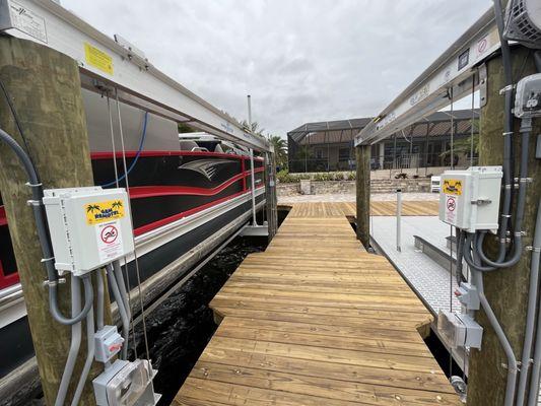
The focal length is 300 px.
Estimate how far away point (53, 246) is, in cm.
111.3
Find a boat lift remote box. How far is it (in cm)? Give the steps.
Location: (88, 226)
Edge pixels: (43, 200), (131, 252)
Span in pixels = sqrt((131 - 43)^2 + (252 - 200)^2) = 102 px
Physical span: about 38.2 cm
Distance = focal length * physical span / span in pixels = 300 * 38.2 / 102 = 112.4 cm
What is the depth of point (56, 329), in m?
1.164
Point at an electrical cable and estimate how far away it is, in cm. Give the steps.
Location: (131, 220)
Edge pixels: (115, 88), (147, 358)
Span in pixels = sqrt((147 - 115)^2 + (358 - 88)^2) = 272 px
Physical span: about 129.1 cm
Distance = focal length * physical span / span in pixels = 300 * 129.1 / 272 = 142.4 cm
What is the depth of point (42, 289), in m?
1.146
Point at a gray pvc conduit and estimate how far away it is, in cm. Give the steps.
Location: (519, 204)
Edge pixels: (501, 267), (531, 120)
Span in pixels = sqrt((531 - 501)^2 + (267 - 120)^2) = 150 px
Physical span: about 60.5 cm
Distance = focal length * physical span / span in pixels = 300 * 60.5 / 150 = 121.0 cm
